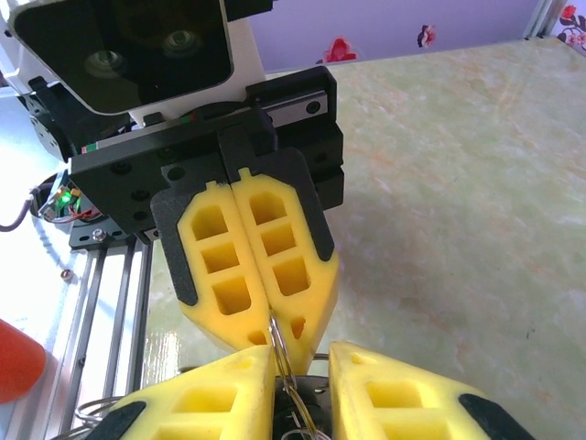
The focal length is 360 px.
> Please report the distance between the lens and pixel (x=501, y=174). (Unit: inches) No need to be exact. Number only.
17
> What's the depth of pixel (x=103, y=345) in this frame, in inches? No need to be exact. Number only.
12
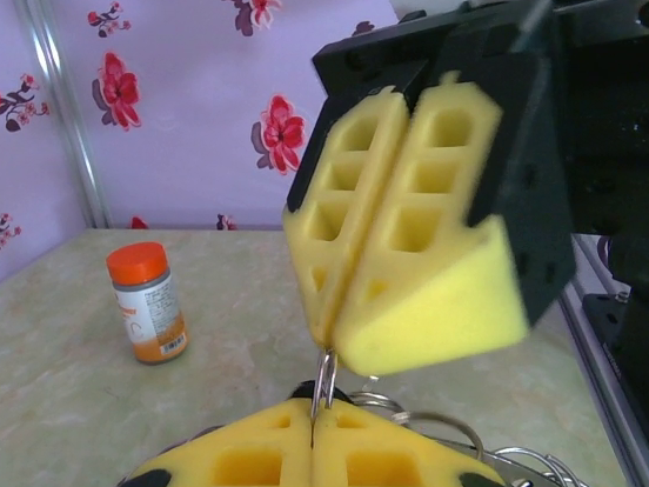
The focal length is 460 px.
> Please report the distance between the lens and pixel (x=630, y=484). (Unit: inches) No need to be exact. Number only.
12
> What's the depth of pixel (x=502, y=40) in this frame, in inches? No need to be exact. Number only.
4
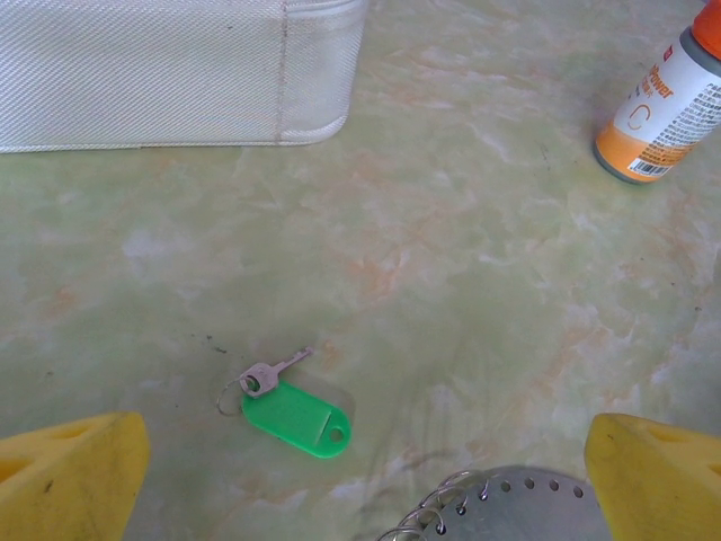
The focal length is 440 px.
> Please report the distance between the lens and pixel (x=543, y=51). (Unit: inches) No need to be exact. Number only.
15
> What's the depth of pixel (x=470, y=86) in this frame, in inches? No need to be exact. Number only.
13
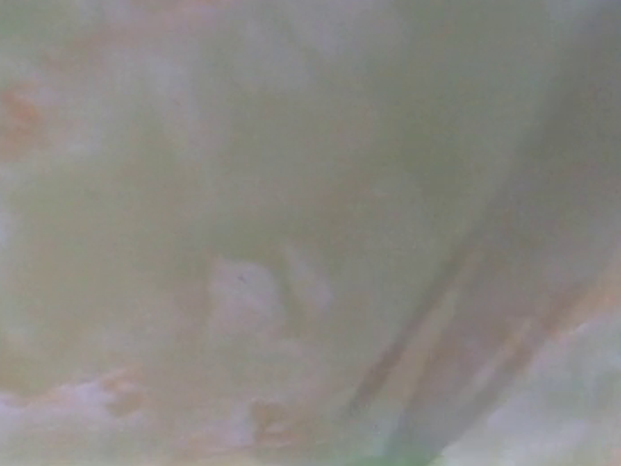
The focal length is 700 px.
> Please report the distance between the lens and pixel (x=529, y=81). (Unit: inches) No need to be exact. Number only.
6
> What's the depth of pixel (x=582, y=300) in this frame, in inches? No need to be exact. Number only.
6
